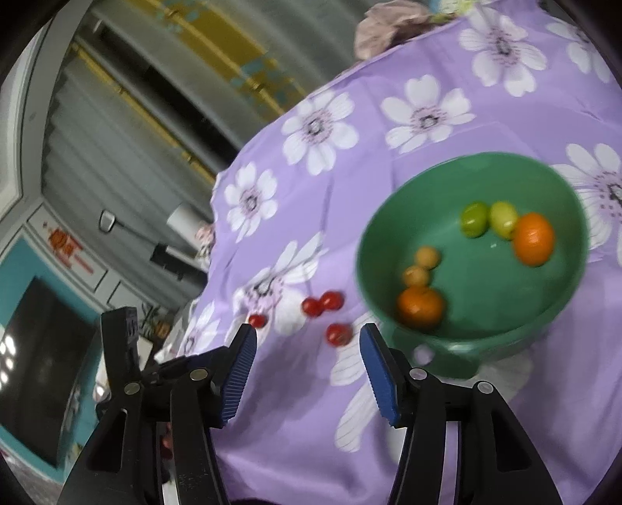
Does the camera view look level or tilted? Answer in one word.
Tilted
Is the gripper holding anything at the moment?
No, it's holding nothing
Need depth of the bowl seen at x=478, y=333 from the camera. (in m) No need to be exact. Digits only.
0.16
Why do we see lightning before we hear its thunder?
Light travels much faster than sound, so the flash reaches us first.
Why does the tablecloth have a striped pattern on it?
The tablecloth isn't striped; it has a pattern of large white flowers.
